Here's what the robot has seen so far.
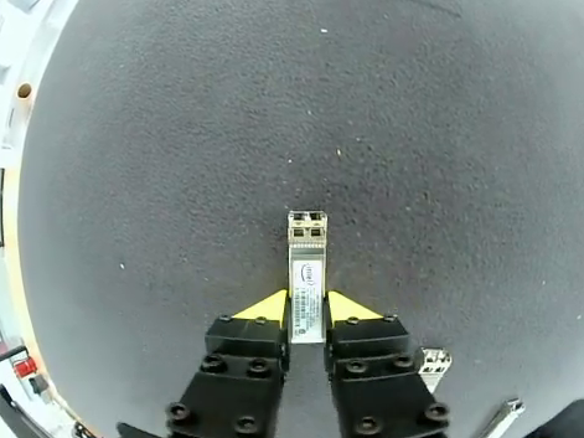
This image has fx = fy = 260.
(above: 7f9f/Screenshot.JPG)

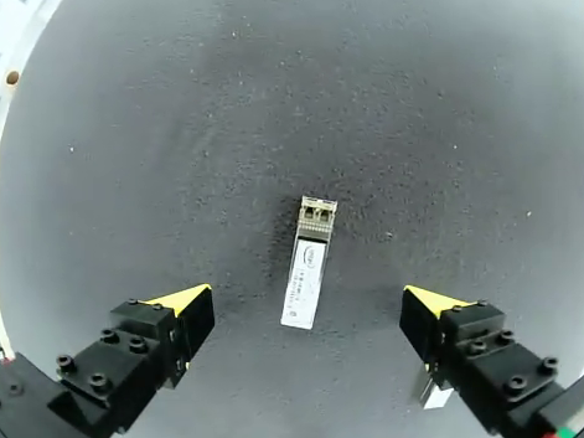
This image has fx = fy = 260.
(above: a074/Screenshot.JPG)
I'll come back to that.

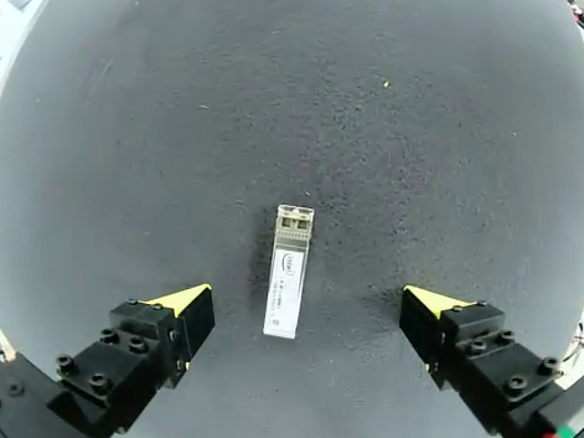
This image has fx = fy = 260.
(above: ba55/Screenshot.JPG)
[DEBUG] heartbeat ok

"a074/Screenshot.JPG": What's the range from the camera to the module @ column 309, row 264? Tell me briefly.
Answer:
10.6 cm from the camera.
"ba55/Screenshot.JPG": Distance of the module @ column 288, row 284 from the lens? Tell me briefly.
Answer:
That's 10.2 cm.
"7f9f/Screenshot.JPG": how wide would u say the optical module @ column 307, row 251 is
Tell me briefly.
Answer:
1.5 cm or so.
